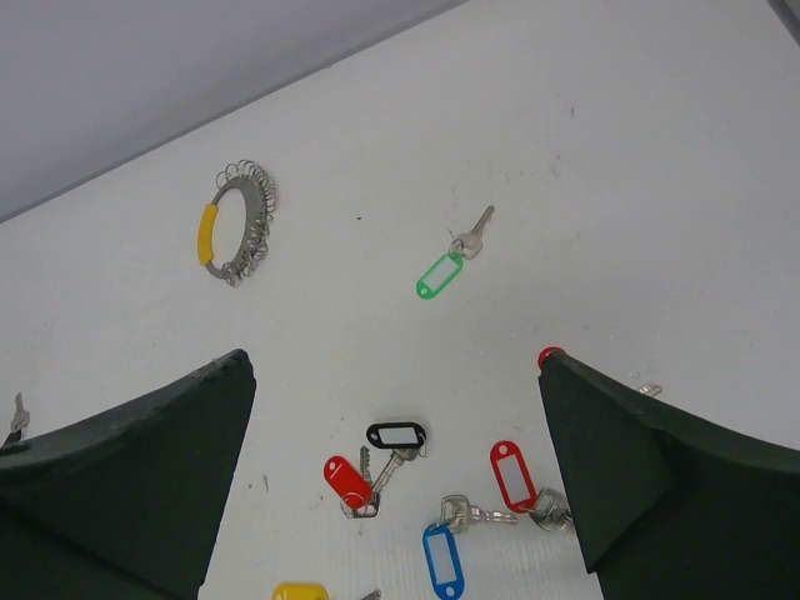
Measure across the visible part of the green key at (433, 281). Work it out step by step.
True size ≈ 4.8 cm
Edges: (419, 295), (459, 256)
Size in pixels = √((459 - 419)² + (295 - 256)²) = 56 px
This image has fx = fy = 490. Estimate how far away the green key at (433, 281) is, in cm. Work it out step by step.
Distance from the camera = focal length · true size / size in pixels = 490 · 4.8 / 56 = 42.0 cm
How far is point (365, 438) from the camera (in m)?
0.39
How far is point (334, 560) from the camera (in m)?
0.36
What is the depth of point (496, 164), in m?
0.44
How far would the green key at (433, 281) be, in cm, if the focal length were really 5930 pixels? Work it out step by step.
Distance from the camera = focal length · true size / size in pixels = 5930 · 4.8 / 56 = 508.3 cm
